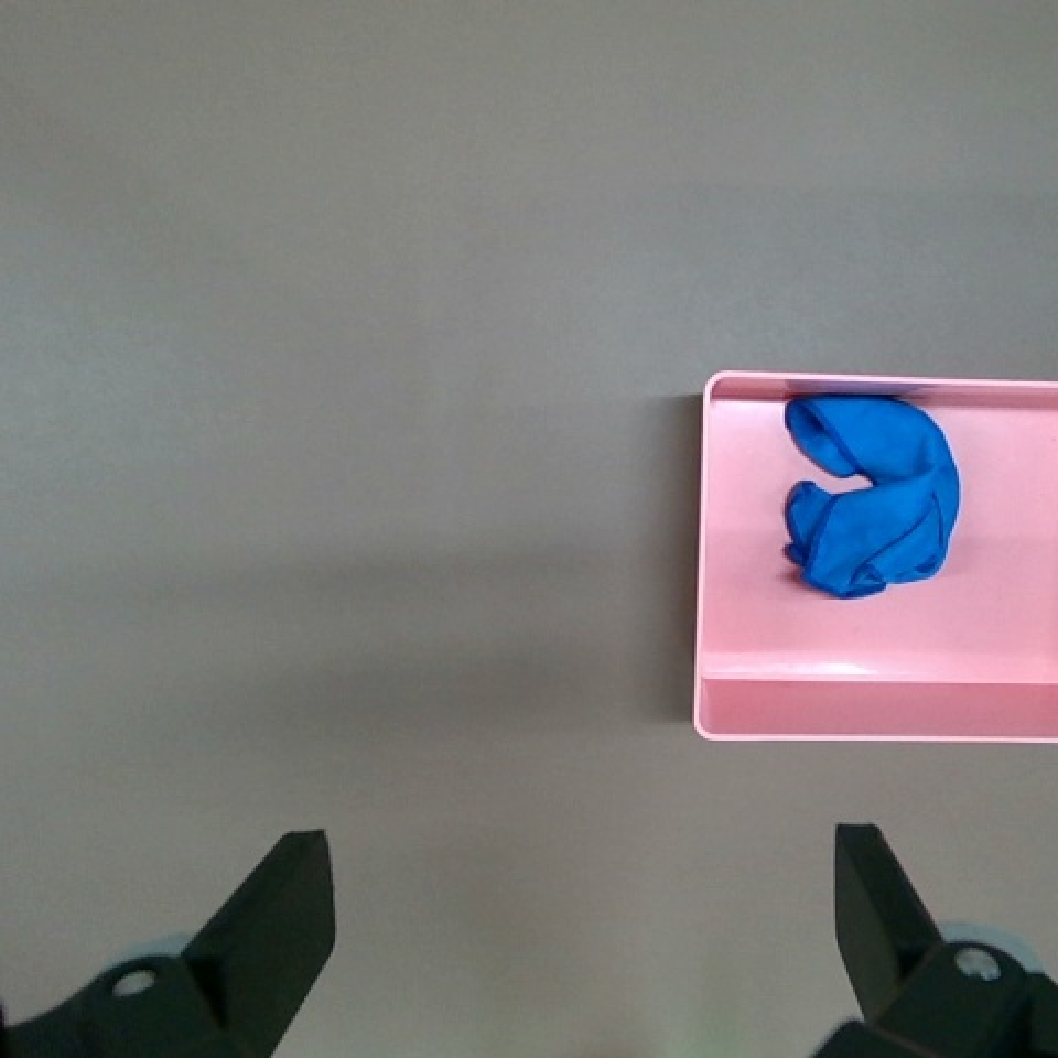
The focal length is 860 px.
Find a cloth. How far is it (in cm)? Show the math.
Location: (862, 541)
Edges: (790, 497), (957, 497)
Apparent size = 957 - 790 = 167 px
Physical size ≈ 12.2 cm
Depth = focal length * physical size / apparent size = 860 * 12.2 / 167 = 62.8 cm
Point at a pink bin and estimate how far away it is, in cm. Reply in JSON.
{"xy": [1039, 638], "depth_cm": 67.3}
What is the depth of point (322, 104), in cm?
61.1
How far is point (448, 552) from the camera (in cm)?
65.6
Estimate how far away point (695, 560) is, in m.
0.66
